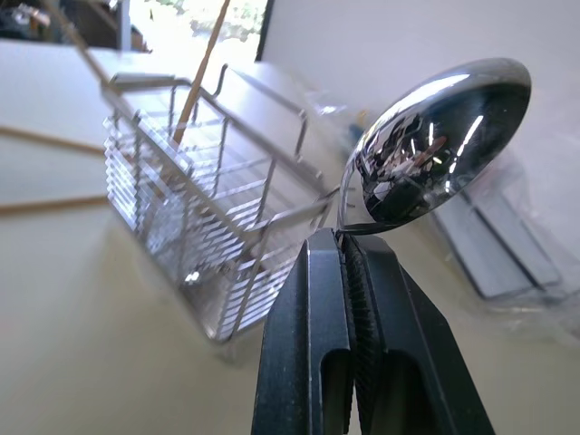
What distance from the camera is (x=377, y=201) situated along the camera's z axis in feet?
0.282

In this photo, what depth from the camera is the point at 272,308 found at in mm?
68

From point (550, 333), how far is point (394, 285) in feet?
1.604

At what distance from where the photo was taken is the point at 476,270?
1.558 ft

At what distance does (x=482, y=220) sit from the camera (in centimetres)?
55.3

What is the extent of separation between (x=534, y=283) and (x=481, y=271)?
0.268 feet

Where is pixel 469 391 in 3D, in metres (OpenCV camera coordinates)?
(0.029, 0.028, 0.056)

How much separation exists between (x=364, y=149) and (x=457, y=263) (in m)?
0.450

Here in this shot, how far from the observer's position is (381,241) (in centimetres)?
8.2

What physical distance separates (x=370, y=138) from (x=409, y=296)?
4.2 centimetres

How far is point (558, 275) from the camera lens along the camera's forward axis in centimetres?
52.0

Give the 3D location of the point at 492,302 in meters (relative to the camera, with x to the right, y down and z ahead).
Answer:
(0.260, 0.106, 0.443)

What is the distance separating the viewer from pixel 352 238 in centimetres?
8.3

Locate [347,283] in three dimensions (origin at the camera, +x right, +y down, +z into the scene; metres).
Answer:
(0.012, 0.013, 0.071)

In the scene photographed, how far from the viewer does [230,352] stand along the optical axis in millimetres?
292

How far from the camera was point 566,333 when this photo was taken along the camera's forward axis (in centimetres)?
44.0
